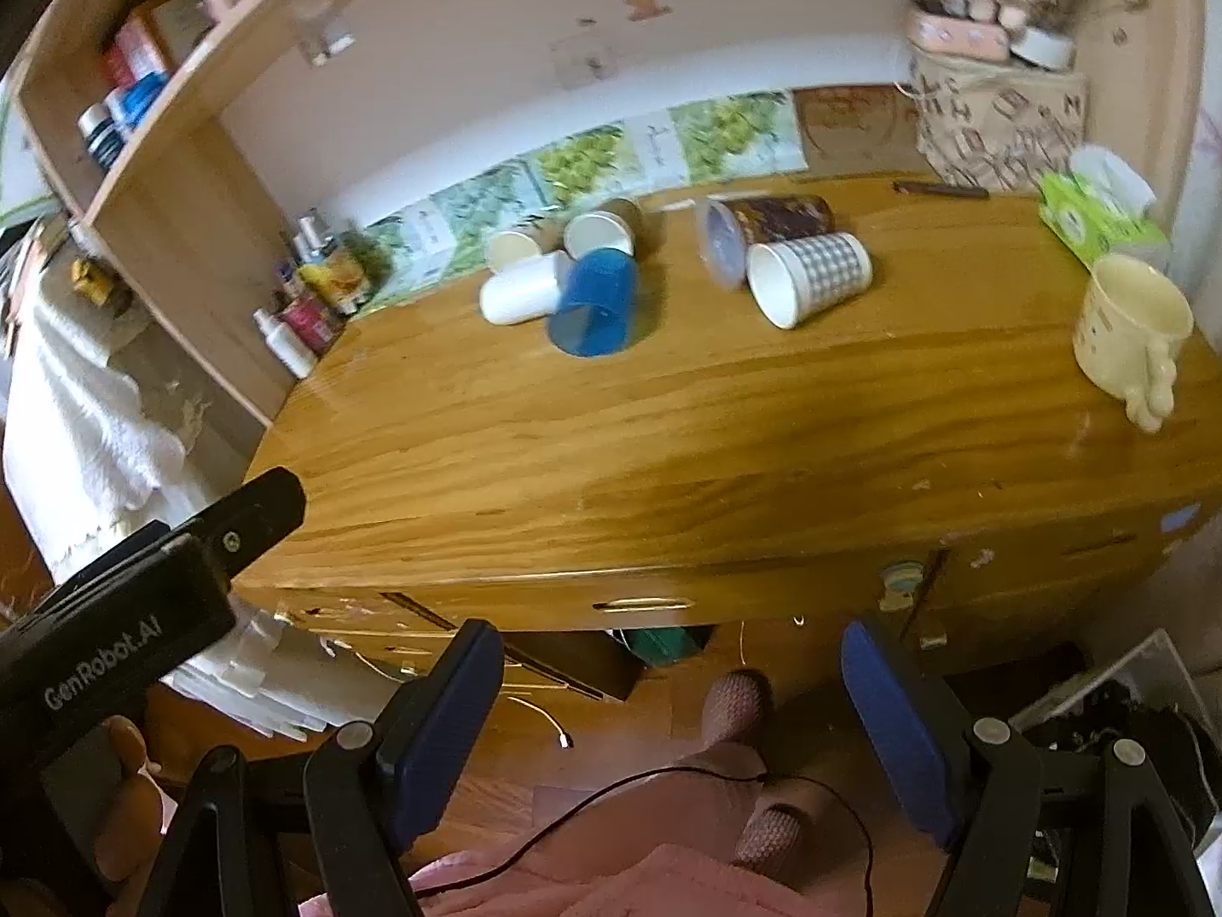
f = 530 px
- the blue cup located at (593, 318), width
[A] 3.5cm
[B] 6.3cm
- [B]
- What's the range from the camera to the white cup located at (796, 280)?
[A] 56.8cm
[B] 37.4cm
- [B]
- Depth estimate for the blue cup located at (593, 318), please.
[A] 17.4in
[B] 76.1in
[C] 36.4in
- [A]
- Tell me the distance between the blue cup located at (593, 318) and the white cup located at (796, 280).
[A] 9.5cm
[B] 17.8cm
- [B]
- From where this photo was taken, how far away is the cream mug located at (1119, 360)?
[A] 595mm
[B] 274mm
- [B]
